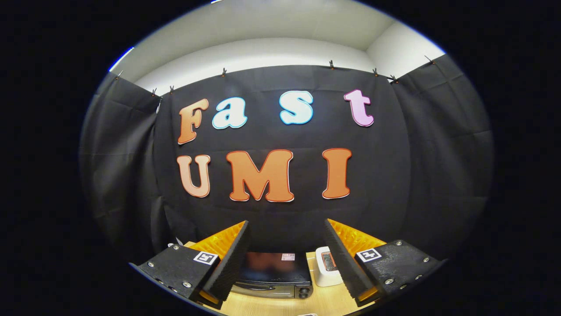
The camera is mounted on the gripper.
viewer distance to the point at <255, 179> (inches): 28.2
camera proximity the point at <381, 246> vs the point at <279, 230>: point at <381, 246>
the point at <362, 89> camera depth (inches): 29.2
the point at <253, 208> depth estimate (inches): 28.2
